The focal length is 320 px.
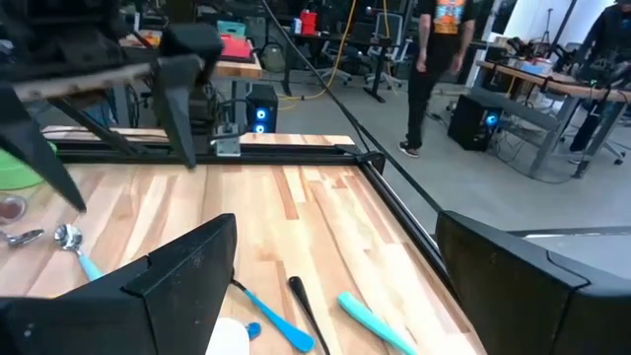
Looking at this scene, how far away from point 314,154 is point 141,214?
39.8 centimetres

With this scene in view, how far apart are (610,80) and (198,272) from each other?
3671 millimetres

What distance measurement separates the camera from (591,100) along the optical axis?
114.22 inches

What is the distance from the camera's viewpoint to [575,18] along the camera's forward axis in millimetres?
3594

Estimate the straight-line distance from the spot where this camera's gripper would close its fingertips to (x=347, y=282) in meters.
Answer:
0.37

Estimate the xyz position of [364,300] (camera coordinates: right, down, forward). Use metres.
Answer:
(0.067, 0.167, 0.430)

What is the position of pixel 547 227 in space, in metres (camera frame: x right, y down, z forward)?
(1.681, 0.370, 2.289)

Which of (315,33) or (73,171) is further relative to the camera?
(315,33)

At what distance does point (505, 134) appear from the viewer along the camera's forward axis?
3.43 m

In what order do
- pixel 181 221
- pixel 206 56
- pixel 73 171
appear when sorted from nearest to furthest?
pixel 206 56
pixel 181 221
pixel 73 171

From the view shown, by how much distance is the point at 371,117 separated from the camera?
4000mm

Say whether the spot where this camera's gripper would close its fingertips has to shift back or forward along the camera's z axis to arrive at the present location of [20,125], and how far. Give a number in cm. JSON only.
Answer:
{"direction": "forward", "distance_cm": 6.3}

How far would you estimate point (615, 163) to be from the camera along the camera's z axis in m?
3.66

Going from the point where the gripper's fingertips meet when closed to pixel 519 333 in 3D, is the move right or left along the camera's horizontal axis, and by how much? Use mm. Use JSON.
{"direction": "right", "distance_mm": 39}

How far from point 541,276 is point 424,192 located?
8.411 feet

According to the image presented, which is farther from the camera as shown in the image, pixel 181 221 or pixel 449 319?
pixel 181 221

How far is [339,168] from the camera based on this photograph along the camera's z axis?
2.503 feet

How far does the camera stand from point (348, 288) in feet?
1.46

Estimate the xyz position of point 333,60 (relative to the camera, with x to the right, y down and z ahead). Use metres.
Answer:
(0.271, -1.576, 4.401)

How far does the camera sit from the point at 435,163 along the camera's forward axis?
10.012 feet

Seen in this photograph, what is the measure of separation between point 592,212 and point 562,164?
1017 mm

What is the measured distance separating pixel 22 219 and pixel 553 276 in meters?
0.64

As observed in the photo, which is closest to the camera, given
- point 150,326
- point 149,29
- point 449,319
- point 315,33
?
point 150,326

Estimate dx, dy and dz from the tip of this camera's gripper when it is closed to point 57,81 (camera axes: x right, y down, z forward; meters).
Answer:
(-0.168, -0.076, 0.086)

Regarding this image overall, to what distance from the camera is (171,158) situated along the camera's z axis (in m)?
0.67

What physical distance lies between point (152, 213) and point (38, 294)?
0.18 meters

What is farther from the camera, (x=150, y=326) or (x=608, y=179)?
(x=608, y=179)
